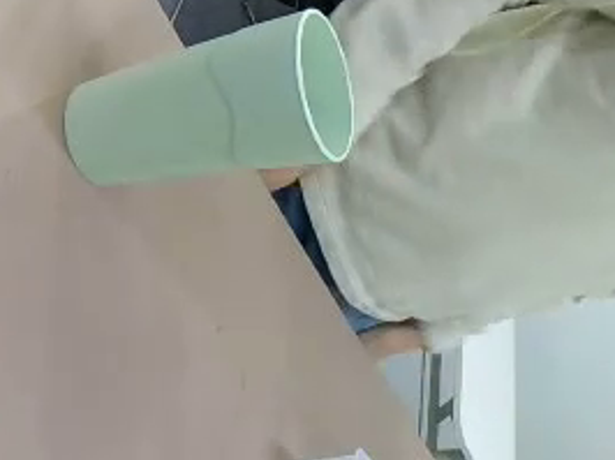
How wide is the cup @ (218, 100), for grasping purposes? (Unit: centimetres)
Around 7.3 cm across.
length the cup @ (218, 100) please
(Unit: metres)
That's around 0.175 m.
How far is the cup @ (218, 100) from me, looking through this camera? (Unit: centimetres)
Roughly 43.4 cm from the viewpoint.
